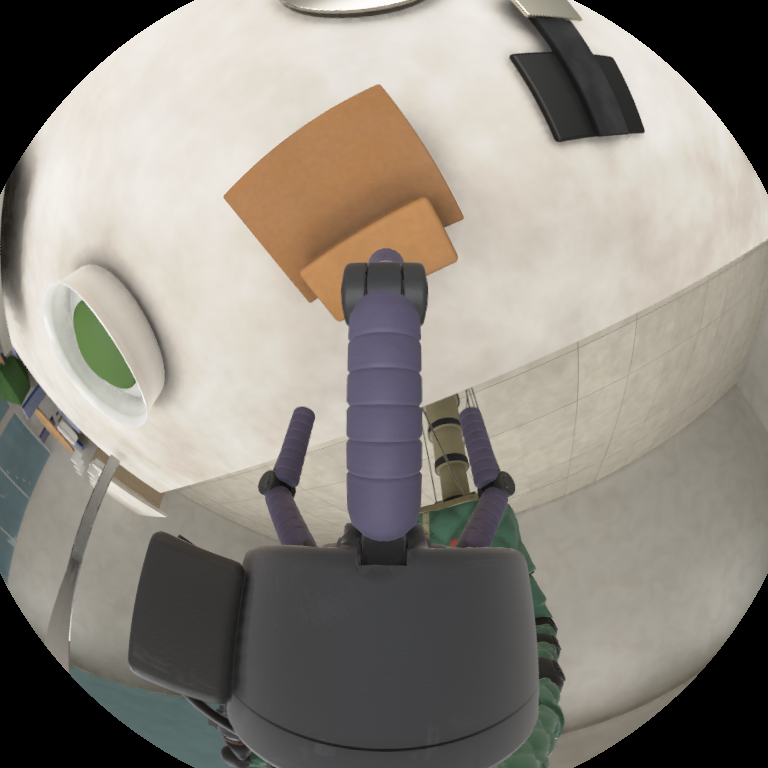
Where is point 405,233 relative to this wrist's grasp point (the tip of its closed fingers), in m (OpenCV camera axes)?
(0.012, -0.089, 0.009)

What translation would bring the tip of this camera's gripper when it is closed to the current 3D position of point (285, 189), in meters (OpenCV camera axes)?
(-0.071, -0.133, 0.004)

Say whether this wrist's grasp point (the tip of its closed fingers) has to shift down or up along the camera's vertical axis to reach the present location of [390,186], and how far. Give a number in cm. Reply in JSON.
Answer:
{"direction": "up", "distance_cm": 12.9}

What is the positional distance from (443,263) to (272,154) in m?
0.15

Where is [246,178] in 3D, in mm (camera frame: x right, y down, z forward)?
(-99, -148, 126)

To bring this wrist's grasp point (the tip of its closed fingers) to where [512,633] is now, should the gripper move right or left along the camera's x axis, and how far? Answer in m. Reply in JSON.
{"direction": "right", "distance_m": 0.022}

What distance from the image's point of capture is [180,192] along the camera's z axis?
18.4 centimetres

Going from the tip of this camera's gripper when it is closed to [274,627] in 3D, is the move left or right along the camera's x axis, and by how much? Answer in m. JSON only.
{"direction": "left", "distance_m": 0.020}

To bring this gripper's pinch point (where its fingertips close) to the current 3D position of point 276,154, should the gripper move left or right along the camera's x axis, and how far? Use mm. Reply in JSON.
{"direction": "left", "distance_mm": 75}

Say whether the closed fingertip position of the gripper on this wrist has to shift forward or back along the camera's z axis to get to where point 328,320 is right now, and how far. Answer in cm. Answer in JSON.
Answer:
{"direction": "forward", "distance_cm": 19.1}

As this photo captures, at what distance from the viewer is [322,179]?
0.439 ft

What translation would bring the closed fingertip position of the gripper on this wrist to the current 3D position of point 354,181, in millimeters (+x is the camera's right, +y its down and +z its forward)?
(-21, -132, 3)

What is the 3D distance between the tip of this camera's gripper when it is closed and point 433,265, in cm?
8.4

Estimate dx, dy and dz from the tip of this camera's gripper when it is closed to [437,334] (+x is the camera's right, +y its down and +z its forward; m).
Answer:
(0.070, -0.062, 0.204)

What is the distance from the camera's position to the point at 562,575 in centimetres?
245.7

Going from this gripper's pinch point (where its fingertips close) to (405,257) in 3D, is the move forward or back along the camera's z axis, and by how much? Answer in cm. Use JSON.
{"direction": "forward", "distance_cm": 2.0}

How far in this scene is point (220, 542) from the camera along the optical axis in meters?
3.86

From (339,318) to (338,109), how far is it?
0.16 meters

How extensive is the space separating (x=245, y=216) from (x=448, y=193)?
14.9 centimetres

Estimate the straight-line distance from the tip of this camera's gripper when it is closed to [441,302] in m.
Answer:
0.21
